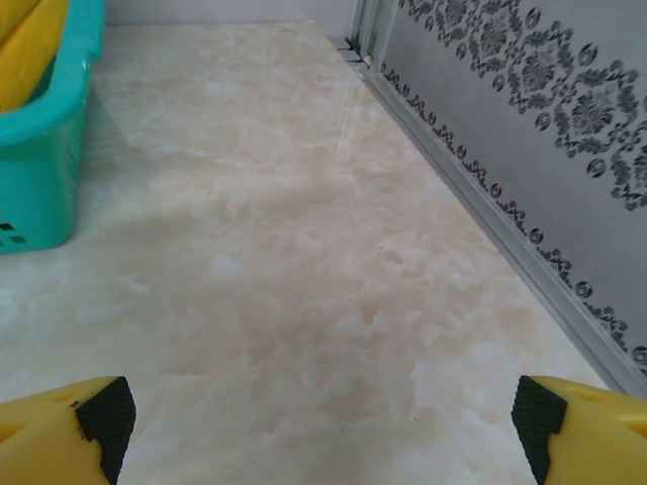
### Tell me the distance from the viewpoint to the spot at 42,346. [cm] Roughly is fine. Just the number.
19

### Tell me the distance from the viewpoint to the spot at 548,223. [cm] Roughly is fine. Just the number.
34

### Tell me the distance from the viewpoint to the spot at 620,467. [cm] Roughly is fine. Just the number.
6

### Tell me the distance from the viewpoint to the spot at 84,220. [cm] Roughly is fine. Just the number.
24

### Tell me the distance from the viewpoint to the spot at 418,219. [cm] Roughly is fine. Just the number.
29

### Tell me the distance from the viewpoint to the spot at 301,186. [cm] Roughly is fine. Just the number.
29

